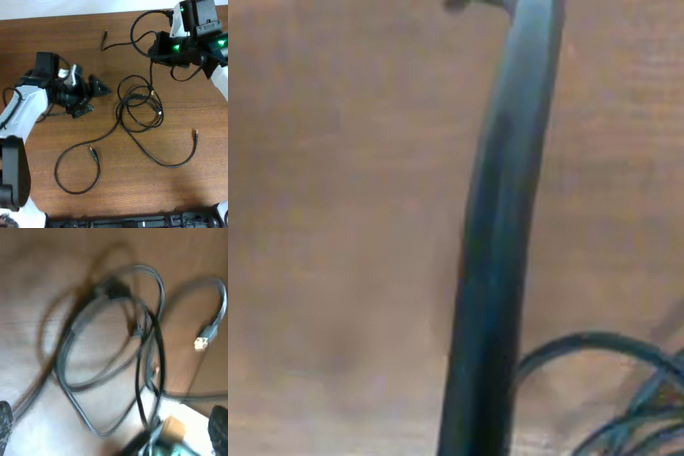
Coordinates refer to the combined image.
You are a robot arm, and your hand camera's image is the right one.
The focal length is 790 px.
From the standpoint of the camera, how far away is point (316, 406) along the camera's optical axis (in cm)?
43.4

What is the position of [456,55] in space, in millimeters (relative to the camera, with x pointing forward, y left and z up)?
(402, 0, 87)

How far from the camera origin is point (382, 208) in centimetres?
41.9

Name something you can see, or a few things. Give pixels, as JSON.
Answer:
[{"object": "black cable", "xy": [595, 342]}]

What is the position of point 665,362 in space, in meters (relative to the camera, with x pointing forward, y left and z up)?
(0.326, -0.087, -0.056)

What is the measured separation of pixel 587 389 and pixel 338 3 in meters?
0.251

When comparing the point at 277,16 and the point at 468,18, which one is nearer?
the point at 468,18

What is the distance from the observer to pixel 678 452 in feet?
1.055

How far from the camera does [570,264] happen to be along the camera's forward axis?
0.361 metres

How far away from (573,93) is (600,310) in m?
0.100

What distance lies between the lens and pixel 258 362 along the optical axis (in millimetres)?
459

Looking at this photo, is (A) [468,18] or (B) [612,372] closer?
(B) [612,372]

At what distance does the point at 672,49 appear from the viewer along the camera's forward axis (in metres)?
0.342

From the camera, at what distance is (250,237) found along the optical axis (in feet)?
1.538

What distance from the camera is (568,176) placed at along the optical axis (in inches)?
14.36

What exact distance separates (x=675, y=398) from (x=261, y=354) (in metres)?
0.242

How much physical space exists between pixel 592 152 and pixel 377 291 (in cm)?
13.6

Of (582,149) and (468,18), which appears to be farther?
(468,18)
